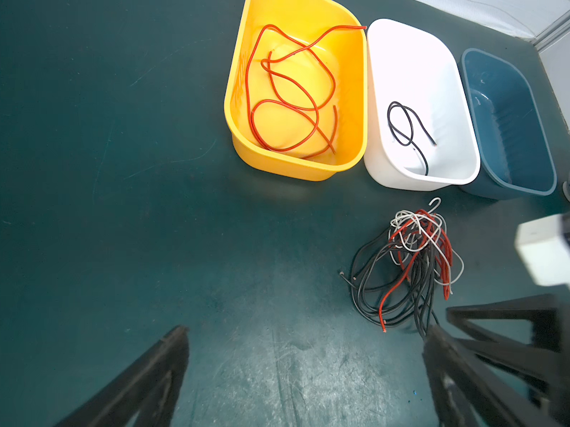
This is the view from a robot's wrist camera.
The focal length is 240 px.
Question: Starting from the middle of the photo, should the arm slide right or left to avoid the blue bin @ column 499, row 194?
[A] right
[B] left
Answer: B

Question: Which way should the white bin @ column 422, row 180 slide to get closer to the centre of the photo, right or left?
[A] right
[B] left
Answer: B

